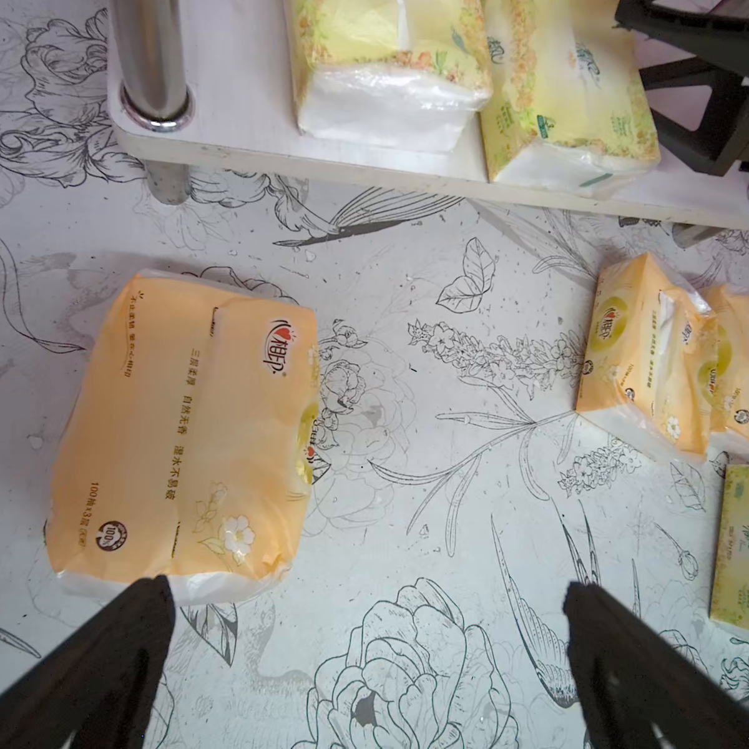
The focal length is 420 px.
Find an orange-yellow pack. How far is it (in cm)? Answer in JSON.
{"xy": [649, 347], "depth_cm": 31.5}
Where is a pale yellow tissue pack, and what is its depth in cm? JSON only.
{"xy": [183, 469], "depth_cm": 18.2}
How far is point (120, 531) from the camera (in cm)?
17.3
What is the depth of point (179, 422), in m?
0.187
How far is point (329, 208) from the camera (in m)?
0.284
